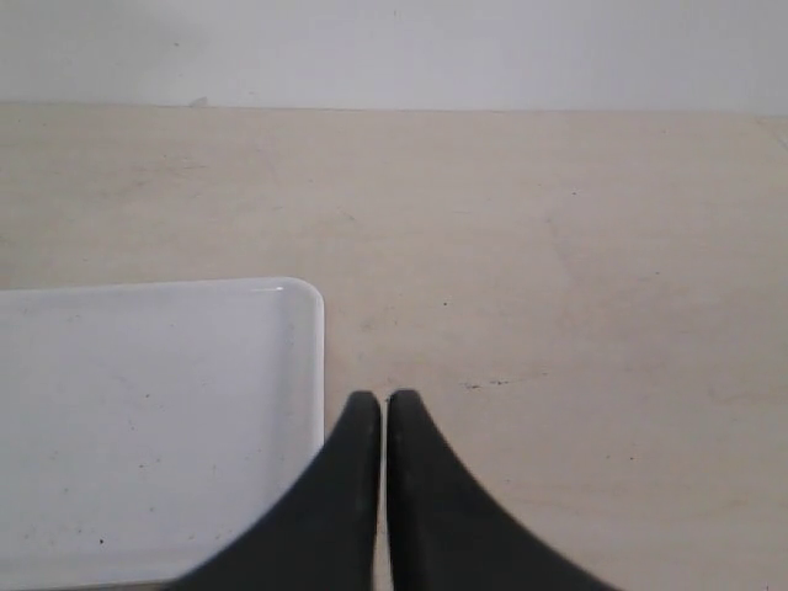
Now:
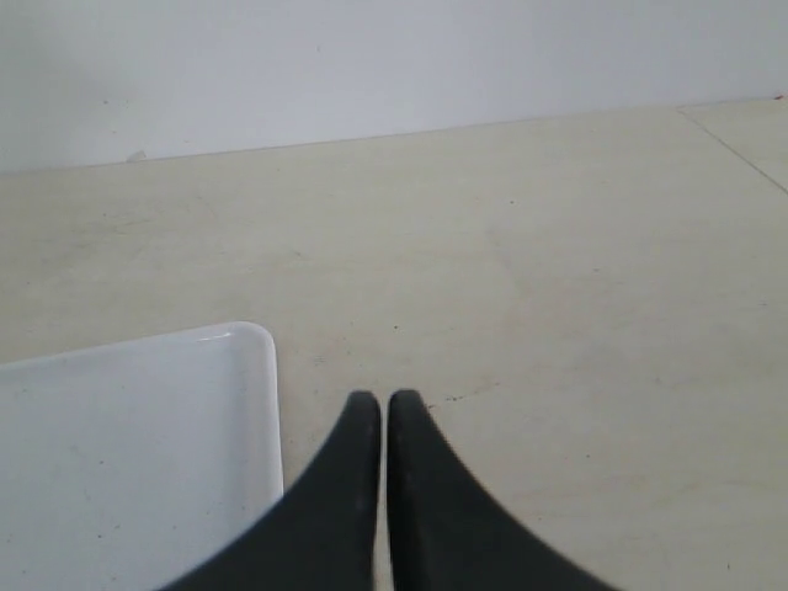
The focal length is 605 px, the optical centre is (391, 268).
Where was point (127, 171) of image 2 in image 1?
[189, 116]
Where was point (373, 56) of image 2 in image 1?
[449, 27]
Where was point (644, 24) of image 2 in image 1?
[734, 26]
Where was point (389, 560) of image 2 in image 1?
on the gripper
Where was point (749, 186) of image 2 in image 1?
out of view
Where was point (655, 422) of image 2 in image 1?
[705, 434]
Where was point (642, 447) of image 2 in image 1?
[689, 457]
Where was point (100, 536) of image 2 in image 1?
[141, 466]
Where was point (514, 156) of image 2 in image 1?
[579, 147]
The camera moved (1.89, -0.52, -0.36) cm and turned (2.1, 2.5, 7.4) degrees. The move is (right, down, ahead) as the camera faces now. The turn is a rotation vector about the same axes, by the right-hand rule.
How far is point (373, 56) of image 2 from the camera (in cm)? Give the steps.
In image 1: (449, 27)
Lens distortion: small
Corrected for the turn = (449, 27) rotated by (-2.1, -2.5, -7.4) degrees = (392, 49)
Shift in x = 392 − 373 = 19 px
Pixels from centre = 392 − 391 = 1 px
Depth = (focal length × move right − pixels from centre × move ahead) / shift = (605 × 1.89 − 1 × (-0.36)) / 19 = (1143.45 − (-0.36)) / 19 = 1143.81 / 19 = 60.2 cm
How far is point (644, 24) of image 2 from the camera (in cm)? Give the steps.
In image 1: (734, 26)
Lens distortion: small
Corrected for the turn = (734, 26) rotated by (-2.1, -2.5, -7.4) degrees = (664, 18)
Shift in x = 664 − 644 = 20 px
Pixels from centre = 664 − 391 = 273 px
Depth = (focal length × move right − pixels from centre × move ahead) / shift = (605 × 1.89 − 273 × (-0.36)) / 20 = (1143.45 − (-98.28)) / 20 = 1241.73 / 20 = 62.1 cm
